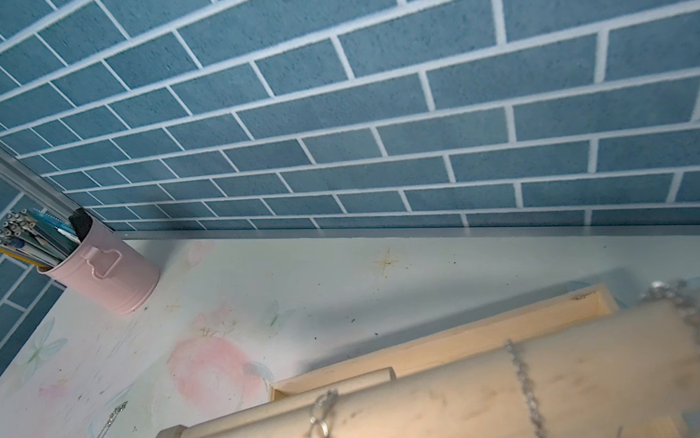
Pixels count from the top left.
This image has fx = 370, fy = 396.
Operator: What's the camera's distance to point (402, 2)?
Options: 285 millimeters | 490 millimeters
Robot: 285 millimeters
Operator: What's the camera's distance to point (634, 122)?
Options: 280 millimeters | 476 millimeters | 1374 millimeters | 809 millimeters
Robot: 280 millimeters
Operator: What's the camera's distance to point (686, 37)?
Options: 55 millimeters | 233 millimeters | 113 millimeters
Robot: 233 millimeters
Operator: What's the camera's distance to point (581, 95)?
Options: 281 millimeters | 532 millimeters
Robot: 281 millimeters
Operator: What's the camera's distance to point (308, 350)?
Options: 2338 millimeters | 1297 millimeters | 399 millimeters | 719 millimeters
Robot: 399 millimeters
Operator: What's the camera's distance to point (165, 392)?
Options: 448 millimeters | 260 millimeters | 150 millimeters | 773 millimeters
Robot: 448 millimeters
